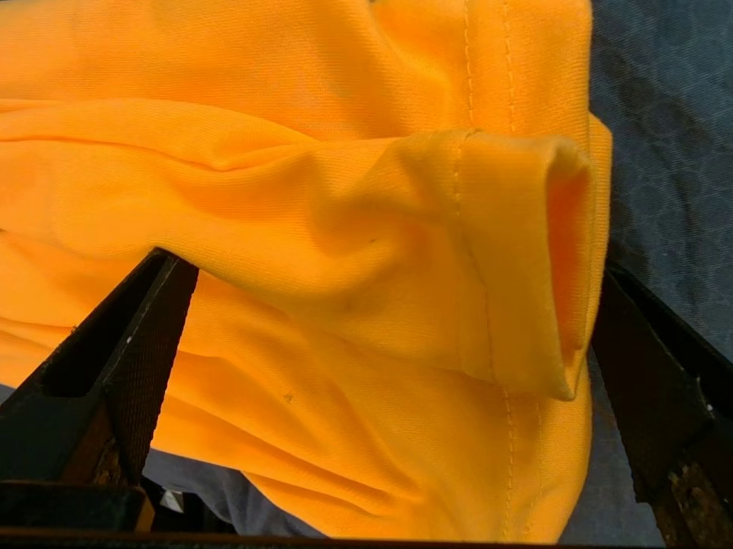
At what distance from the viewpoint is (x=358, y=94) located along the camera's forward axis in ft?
0.372

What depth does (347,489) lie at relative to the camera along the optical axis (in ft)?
0.469

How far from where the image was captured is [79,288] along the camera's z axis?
0.159 meters

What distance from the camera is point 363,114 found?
114 mm

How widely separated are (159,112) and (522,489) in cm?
12.9

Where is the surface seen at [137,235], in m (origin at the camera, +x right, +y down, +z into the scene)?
(-0.060, -0.010, 0.125)

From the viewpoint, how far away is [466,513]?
0.396ft

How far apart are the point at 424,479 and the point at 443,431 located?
1.7 centimetres

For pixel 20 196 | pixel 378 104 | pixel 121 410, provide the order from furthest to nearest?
1. pixel 20 196
2. pixel 378 104
3. pixel 121 410

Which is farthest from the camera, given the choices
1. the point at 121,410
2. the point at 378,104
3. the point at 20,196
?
the point at 20,196

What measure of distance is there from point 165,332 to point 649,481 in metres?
0.102

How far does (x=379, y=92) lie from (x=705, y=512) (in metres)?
0.097

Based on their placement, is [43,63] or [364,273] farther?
[43,63]

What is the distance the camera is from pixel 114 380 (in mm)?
79

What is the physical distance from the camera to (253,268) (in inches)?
4.38

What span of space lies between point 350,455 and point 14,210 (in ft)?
0.425

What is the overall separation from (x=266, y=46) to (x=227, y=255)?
0.172 ft

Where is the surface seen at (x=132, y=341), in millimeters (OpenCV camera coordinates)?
(-42, 12, 87)

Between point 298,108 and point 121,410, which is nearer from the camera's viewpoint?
point 121,410

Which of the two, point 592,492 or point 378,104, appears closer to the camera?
point 378,104

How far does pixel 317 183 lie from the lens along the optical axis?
0.105 metres

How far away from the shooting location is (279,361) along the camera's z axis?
5.39 inches

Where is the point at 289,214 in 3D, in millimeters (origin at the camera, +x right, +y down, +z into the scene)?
(-18, -14, 112)
